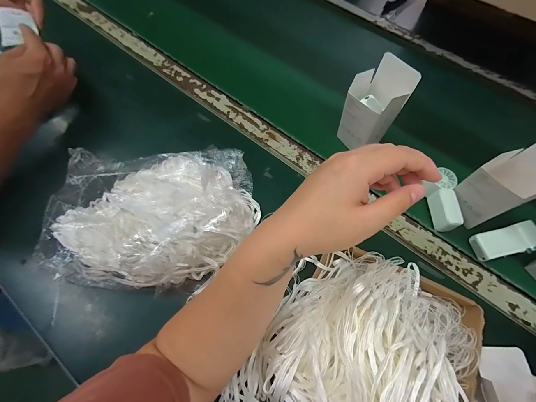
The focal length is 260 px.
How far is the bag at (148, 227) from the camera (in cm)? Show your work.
Edge pixels: (43, 215), (261, 215)
Physical span: about 30.1 cm
Span in the image = 261 - 43 = 218 px
Distance = focal length * physical span / span in the image = 260 * 30.1 / 218 = 35.9 cm
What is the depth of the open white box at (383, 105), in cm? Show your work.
Edge pixels: (400, 59), (343, 144)
Physical span: about 15.5 cm
Span in the image = sqrt((400 - 343)^2 + (144 - 59)^2) = 102 px
Distance = focal length * physical span / span in the image = 260 * 15.5 / 102 = 39.5 cm
